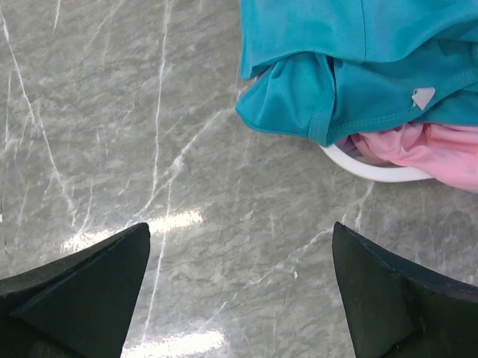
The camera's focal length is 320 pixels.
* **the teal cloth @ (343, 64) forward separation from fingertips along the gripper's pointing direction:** 0.132 metres
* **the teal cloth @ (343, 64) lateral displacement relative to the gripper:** 0.070 metres to the right
